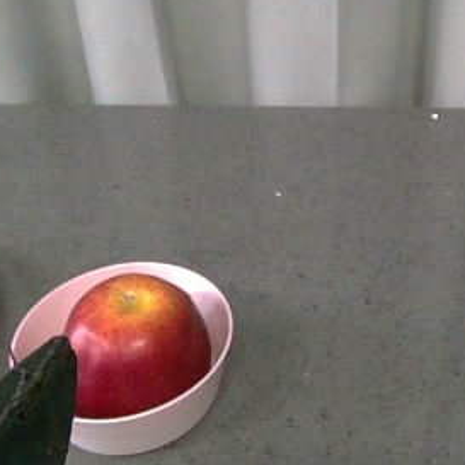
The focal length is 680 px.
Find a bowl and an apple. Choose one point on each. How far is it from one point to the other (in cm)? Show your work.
Bowl: at (138, 433), depth ~ 34.7 cm
Apple: at (135, 331), depth ~ 33.5 cm
Difference across the image ~ 5.5 cm
Depth difference = 34.7 - 33.5 = 1.2 cm
Distance = sqrt(difference across the image**2 + depth difference**2) = sqrt(5.5**2 + 1.2**2) = 5.6 cm
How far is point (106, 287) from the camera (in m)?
0.355
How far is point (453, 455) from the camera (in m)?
0.357
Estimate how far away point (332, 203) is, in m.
0.561
